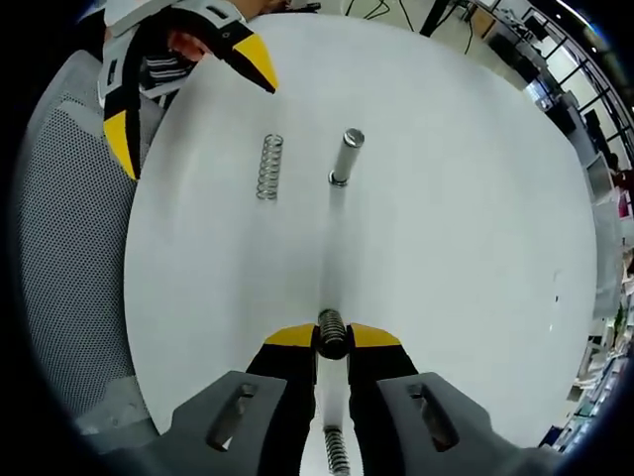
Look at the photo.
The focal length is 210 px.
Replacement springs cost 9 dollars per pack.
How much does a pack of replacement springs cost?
A pack of replacement springs costs 9 dollars.
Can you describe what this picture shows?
A gripper with yellow tips holds a dark, coiled part over a white table with a loose spring and a metal pin on it, while another gripper reaches in from the upper left.
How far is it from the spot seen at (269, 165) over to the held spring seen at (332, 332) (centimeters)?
12.9 cm.
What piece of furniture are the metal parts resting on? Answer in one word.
Table
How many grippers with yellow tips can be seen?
There are two grippers with yellow tips.
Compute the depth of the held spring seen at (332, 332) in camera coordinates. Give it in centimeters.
11.0 cm.
